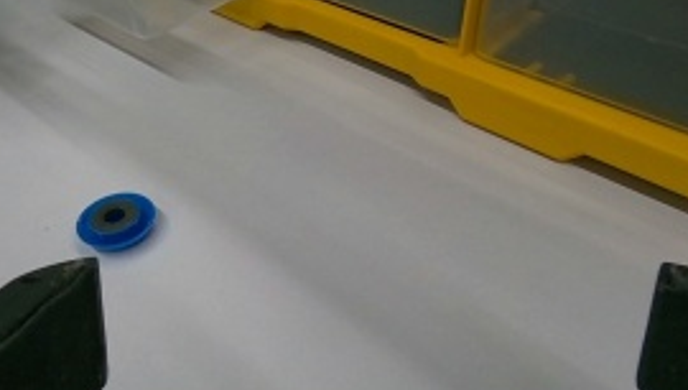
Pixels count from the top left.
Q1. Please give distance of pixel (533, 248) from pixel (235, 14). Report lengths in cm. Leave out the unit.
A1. 22.7

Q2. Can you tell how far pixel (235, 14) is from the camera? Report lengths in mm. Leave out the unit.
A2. 336

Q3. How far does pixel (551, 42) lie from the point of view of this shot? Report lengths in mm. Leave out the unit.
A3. 233

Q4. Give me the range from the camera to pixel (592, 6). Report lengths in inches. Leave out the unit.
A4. 8.5

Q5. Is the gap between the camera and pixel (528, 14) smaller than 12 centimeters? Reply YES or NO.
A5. NO

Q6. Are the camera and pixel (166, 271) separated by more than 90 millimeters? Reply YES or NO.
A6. YES

